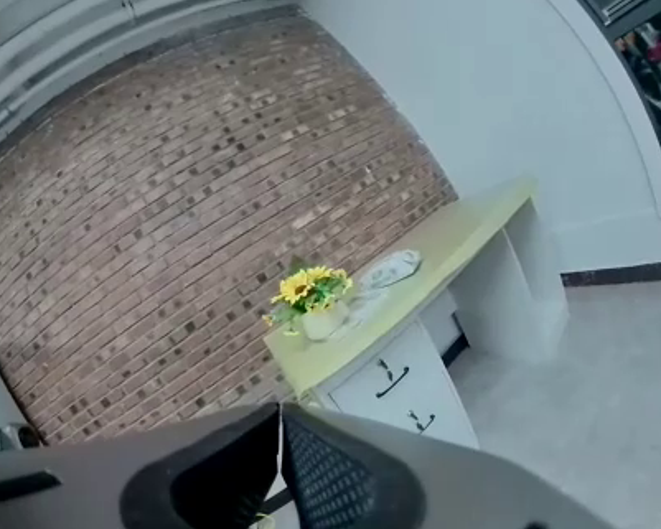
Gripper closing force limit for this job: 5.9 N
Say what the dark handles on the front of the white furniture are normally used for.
Pulling the drawers open
Relative to the camera, is pixel [422, 318] nearer than pixel [111, 238]? True or false?
False.
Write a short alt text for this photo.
Desk with yellow flowers by a brick-patterned wall
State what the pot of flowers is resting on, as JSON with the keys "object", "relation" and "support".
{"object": "pot of flowers", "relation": "on", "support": "desk top"}
Can you see whether the closed drawer fronts at pixel [386, 378] or pixel [243, 167] is farther from the camera?
pixel [243, 167]
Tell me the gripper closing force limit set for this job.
The gripper closing force limit is 5.9 N.
